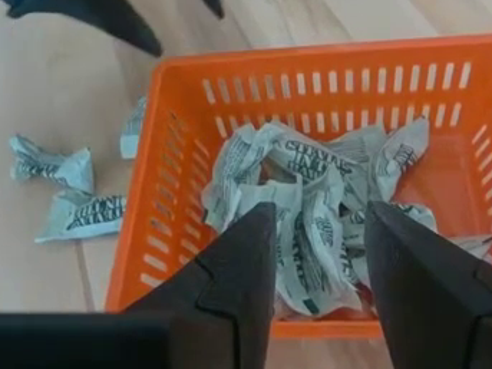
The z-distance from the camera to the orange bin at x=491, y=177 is 7.8 in.
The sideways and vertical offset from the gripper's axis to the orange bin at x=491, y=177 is 3.2 in right and 1.1 in down.
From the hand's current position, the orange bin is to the right.
